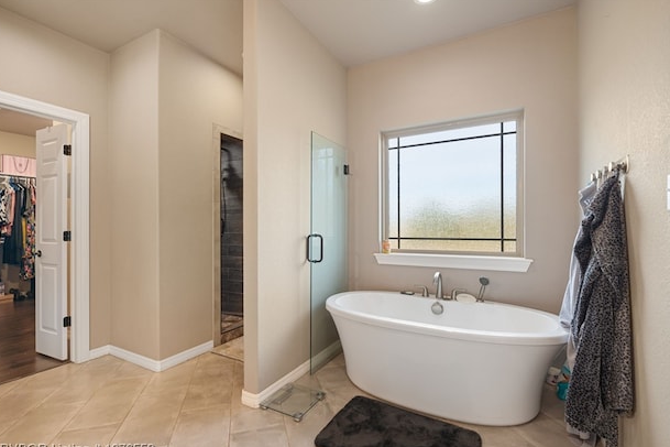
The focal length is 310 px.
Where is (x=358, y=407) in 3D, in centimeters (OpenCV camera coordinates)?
(15, 120, 203)

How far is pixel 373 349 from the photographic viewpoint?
215cm

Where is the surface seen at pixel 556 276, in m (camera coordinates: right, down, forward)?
(1.70, 0.41, 2.40)

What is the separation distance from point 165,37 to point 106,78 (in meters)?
0.79

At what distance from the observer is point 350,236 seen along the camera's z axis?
3.21 metres

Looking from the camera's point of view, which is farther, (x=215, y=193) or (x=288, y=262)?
(x=215, y=193)

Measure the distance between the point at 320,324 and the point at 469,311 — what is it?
1.23 metres

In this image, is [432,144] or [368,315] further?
[432,144]

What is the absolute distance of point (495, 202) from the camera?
2738mm

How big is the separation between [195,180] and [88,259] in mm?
1156

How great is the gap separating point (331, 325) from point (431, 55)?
2.64 m

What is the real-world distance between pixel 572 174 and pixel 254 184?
2337 mm

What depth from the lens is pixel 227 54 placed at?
3026 mm

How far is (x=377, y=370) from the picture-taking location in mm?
2153

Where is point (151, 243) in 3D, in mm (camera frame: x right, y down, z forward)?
(-1550, 174, 2651)

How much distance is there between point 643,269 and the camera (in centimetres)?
131

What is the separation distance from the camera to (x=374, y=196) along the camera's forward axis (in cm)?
311

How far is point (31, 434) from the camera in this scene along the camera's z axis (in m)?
1.77

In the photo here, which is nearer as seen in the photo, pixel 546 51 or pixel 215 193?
pixel 546 51

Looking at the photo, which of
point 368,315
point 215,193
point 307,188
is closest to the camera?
point 368,315

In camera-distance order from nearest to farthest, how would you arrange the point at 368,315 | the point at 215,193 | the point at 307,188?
the point at 368,315 → the point at 307,188 → the point at 215,193

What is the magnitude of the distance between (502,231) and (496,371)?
130cm

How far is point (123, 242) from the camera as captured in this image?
285cm
